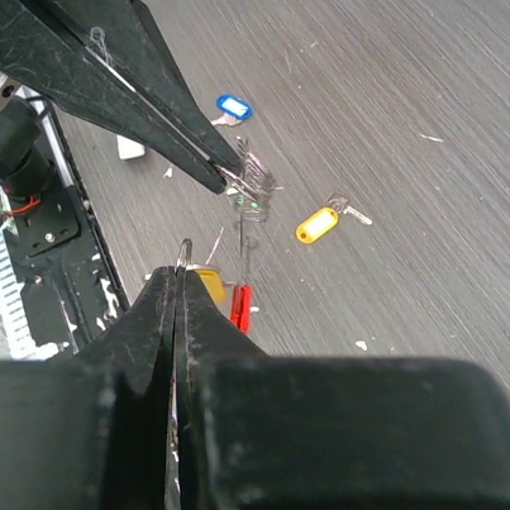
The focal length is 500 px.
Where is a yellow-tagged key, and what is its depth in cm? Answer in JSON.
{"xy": [323, 220], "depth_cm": 52.0}
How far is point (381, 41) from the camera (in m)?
0.60
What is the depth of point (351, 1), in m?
0.63
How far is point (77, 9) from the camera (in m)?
0.13
